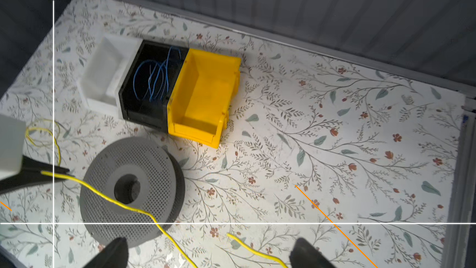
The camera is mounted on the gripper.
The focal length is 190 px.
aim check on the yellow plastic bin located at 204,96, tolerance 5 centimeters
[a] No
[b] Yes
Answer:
[b]
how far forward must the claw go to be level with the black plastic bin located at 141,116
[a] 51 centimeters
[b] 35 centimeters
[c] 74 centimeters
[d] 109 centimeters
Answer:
[b]
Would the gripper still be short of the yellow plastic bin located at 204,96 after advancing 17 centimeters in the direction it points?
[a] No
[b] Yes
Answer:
[b]
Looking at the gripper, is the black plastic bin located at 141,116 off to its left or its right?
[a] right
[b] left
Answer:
[b]
